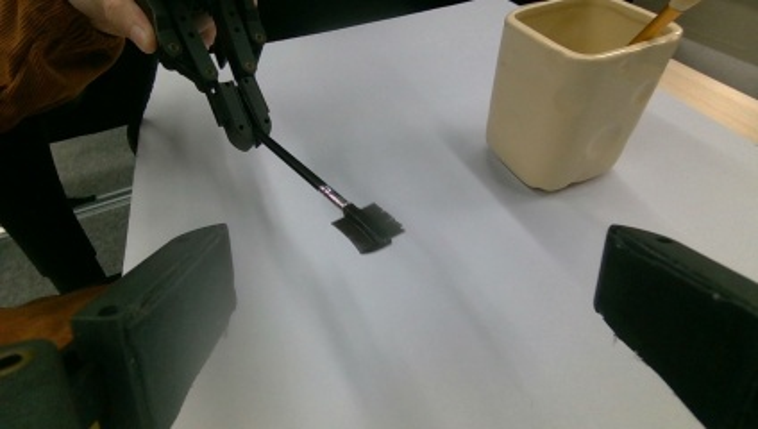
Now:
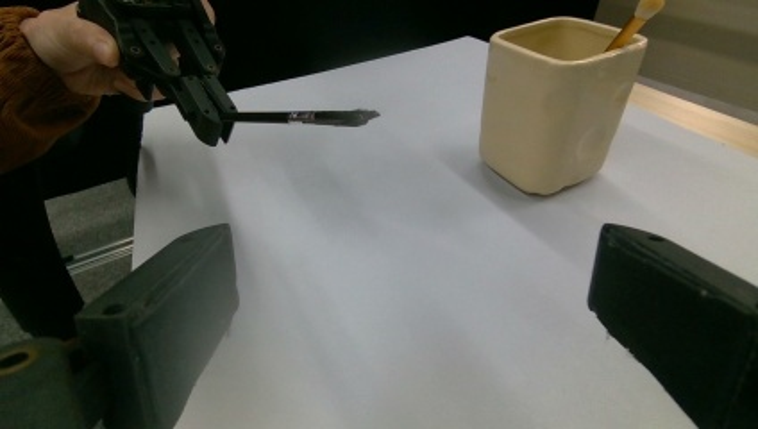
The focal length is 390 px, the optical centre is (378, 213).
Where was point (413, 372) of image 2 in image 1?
[389, 371]
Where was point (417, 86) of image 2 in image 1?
[432, 54]
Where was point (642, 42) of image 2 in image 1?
[676, 32]
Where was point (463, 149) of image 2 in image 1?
[471, 132]
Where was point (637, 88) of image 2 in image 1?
[673, 68]
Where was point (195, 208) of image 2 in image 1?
[193, 179]
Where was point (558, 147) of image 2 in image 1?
[567, 145]
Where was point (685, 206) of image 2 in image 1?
[698, 214]
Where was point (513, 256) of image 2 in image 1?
[506, 256]
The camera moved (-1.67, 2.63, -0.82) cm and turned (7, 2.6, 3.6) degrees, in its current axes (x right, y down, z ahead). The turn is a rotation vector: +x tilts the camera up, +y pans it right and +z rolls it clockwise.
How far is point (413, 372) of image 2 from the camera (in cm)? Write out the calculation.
Match in image 1: (389, 371)
Lens distortion: small
Without the rotation = (389, 371) rotated by (-7, -2.6, -3.6) degrees = (383, 429)
Parallax in y = 429 - 372 = 57 px
Pixels from centre = 429 - 213 = 216 px
Depth = (focal length · move down - pixels from centre · move ahead) / parallax = (390 · 2.63 - 216 · (-0.82)) / 57 = (1025.7 - (-177.12)) / 57 = 1202.82 / 57 = 21.1 cm
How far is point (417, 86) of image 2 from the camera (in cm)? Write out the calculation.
Match in image 1: (432, 54)
Lens distortion: small
Without the rotation = (432, 54) rotated by (-7, -2.6, -3.6) degrees = (404, 105)
Parallax in y = 105 - 86 = 19 px
Pixels from centre = 105 - 213 = -108 px
Depth = (focal length · move down - pixels from centre · move ahead) / parallax = (390 · 2.63 - (-108) · (-0.82)) / 19 = (1025.7 - 88.56) / 19 = 937.14 / 19 = 49.3 cm
